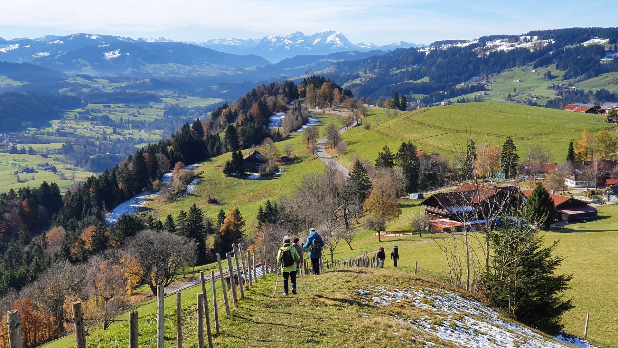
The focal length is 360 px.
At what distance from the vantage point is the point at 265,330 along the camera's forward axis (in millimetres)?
11766

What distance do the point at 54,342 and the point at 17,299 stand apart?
2579 centimetres

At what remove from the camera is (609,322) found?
20.8 meters

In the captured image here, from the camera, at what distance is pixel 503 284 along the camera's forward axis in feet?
60.5

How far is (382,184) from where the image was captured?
215 feet

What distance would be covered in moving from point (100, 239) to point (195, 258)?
68.5 ft

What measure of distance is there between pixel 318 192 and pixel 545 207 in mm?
36933

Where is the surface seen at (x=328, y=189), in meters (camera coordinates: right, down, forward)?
(3.72, 2.97, 70.00)

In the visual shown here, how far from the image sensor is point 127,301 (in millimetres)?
46500

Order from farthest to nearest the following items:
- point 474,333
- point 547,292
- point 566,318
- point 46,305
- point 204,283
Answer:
1. point 46,305
2. point 566,318
3. point 547,292
4. point 474,333
5. point 204,283

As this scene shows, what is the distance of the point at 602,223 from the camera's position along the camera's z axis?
50344 millimetres

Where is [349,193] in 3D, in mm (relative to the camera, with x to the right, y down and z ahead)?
(7641, 3744, 68125)

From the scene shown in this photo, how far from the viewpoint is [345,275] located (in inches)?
739

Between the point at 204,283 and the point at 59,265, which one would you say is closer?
the point at 204,283

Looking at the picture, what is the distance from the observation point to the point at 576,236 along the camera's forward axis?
43625 mm

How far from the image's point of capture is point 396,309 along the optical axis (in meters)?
15.2

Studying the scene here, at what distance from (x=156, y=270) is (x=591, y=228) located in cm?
5758

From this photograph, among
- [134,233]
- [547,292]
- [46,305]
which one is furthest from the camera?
[134,233]

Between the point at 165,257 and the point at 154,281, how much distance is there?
158 inches

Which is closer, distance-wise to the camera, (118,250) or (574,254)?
(574,254)

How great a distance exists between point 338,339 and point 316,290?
4.51 m

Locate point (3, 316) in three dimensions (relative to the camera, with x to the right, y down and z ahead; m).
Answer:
(-37.89, 17.66, 44.66)

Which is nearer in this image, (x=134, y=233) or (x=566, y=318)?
(x=566, y=318)
